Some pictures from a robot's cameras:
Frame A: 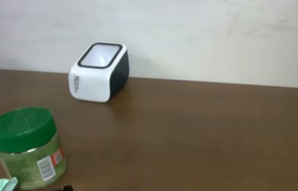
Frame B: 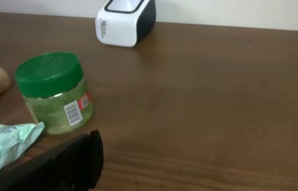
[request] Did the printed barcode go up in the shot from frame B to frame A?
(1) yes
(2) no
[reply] (2)
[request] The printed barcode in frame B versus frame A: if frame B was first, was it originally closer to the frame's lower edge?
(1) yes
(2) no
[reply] (2)
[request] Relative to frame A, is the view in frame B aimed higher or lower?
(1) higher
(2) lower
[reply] (2)
